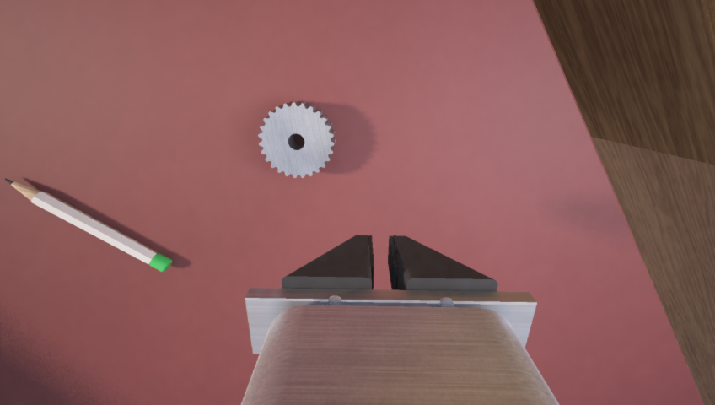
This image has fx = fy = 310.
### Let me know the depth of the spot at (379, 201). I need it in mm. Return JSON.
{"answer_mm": 233}

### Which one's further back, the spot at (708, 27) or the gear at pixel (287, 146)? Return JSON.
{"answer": "spot at (708, 27)"}

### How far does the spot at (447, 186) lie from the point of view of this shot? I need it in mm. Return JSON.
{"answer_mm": 230}

